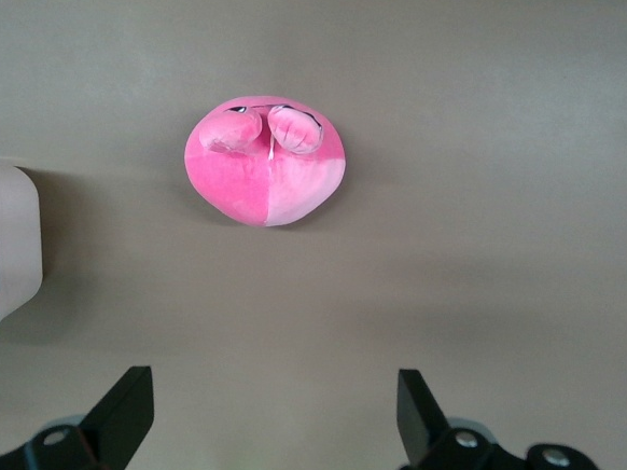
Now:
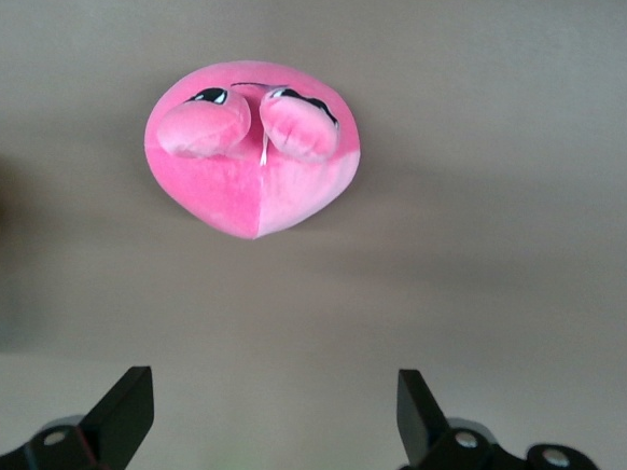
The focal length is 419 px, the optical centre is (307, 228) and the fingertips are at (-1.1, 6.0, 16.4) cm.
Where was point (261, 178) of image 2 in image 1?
[269, 169]
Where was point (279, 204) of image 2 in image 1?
[283, 190]
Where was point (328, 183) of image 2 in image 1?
[319, 178]
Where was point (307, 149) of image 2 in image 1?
[300, 140]
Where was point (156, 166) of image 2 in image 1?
[194, 170]
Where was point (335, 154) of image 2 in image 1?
[322, 151]
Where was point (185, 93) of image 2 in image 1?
[218, 112]
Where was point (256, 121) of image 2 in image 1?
[266, 127]
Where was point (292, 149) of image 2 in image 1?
[289, 142]
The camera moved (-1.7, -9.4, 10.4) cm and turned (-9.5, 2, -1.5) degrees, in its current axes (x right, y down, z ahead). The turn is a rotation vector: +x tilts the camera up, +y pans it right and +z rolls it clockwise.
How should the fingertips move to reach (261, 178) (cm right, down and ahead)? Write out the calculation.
Match in image 1: (269, 169)
Lens distortion: small
Corrected for the turn = (269, 169) rotated by (9.5, -2, 1.5) degrees = (255, 94)
Disparity in y = 94 - 178 = -84 px
Pixels from centre = 94 - 228 = -134 px
Depth = (focal length * move down - pixels from centre * move ahead) / disparity = (419 * (-9.4) - (-134) * 10.4) / (-84) = (-3938.6 - (-1393.6)) / (-84) = -2545 / (-84) = 30.3 cm
Right of the camera = (x - centre x) * depth / focal length = (261 - 307) * 30.3 / 419 = -3.3 cm
Down from the camera = (y - centre y) * depth / focal length = (178 - 228) * 30.3 / 419 = -3.6 cm
Offset = (right, down, depth) - fingertips = (-3.3, -3.6, 30.3) - (-1.1, 6.0, 16.4) = (-2.2, -9.6, 13.9) cm
Between the fingers? no
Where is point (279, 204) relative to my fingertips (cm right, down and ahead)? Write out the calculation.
Match in image 1: (283, 190)
Lens distortion: small
Corrected for the turn = (283, 190) rotated by (9.5, -2, 1.5) degrees = (269, 117)
Disparity in y = 117 - 204 = -87 px
Pixels from centre = 117 - 228 = -111 px
Depth = (focal length * move down - pixels from centre * move ahead) / disparity = (419 * (-9.4) - (-111) * 10.4) / (-87) = (-3938.6 - (-1154.4)) / (-87) = -2784.2 / (-87) = 32.0 cm
Right of the camera = (x - centre x) * depth / focal length = (279 - 307) * 32.0 / 419 = -2.1 cm
Down from the camera = (y - centre y) * depth / focal length = (204 - 228) * 32.0 / 419 = -1.8 cm
Offset = (right, down, depth) - fingertips = (-2.1, -1.8, 32.0) - (-1.1, 6.0, 16.4) = (-1.0, -7.8, 15.6) cm
Between the fingers? no
